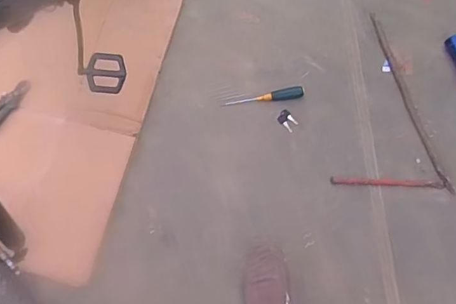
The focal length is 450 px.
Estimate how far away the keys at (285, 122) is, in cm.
120.5
